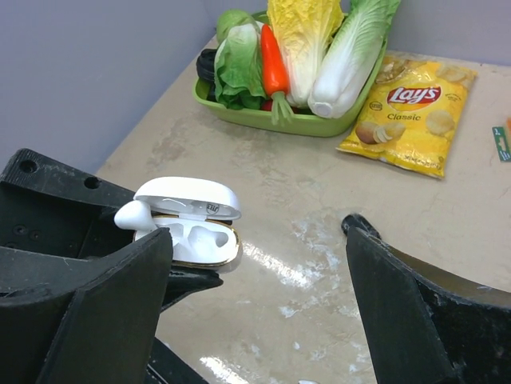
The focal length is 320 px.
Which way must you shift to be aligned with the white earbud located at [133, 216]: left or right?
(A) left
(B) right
A

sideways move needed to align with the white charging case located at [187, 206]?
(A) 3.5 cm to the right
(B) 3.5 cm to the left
B

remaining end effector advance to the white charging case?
1.2 cm

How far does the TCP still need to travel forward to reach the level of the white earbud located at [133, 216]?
0.5 cm

